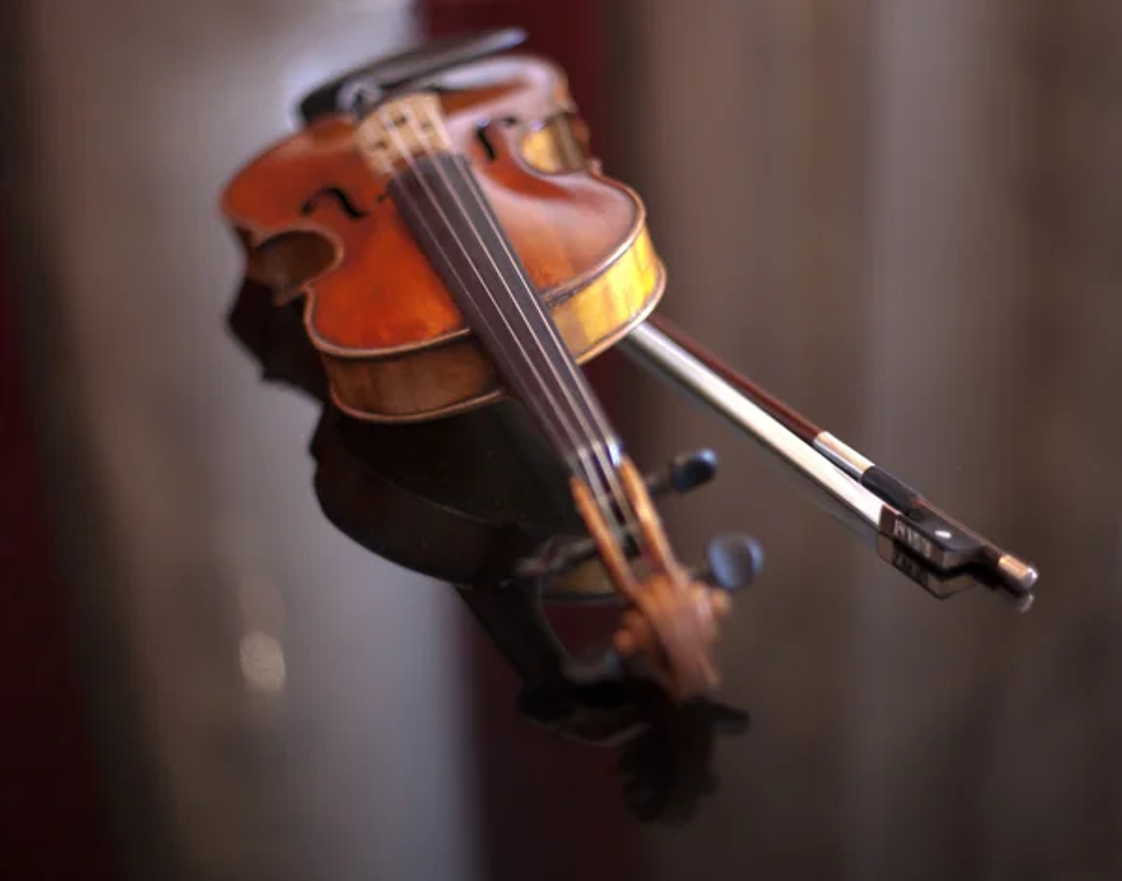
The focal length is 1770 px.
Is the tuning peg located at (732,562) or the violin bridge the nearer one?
tuning peg
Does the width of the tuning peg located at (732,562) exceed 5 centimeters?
no
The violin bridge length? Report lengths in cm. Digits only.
5.0
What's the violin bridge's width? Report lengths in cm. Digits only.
3.5
